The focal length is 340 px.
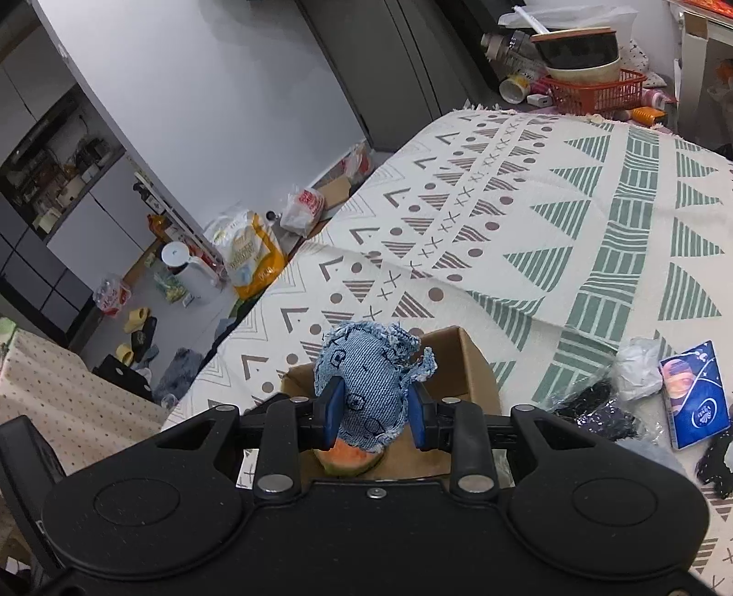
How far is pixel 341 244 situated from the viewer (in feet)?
1.550

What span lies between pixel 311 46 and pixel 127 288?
183.1 centimetres

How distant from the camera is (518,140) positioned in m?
0.456

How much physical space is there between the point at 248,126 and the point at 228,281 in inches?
25.74

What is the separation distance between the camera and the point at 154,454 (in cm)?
5.6

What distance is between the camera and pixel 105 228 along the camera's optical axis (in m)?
1.687

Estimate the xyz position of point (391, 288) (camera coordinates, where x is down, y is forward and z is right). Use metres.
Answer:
(-0.015, 0.381, 0.016)

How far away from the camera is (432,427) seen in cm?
9.2

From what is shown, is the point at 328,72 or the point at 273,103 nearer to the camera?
the point at 273,103

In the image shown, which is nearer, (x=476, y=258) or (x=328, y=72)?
(x=476, y=258)

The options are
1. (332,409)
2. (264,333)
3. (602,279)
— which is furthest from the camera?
(264,333)

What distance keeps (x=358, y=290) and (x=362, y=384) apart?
0.276m

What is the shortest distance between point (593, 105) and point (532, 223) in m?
0.301

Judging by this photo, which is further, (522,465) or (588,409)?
(588,409)

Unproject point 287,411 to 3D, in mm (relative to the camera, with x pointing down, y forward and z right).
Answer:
(29, 87, -24)

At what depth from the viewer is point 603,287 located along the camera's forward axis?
26.5 centimetres

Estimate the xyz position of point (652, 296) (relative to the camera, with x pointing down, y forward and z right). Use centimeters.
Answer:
(-0.5, 23.4, 24.8)

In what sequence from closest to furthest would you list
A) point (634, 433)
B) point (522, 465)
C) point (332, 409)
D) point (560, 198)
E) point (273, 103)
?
point (522, 465) → point (332, 409) → point (634, 433) → point (560, 198) → point (273, 103)

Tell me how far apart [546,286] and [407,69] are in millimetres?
1169

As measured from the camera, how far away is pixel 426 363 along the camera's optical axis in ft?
0.465

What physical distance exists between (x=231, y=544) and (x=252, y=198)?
4.619 ft

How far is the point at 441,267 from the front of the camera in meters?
0.381

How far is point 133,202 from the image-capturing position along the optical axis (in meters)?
1.776
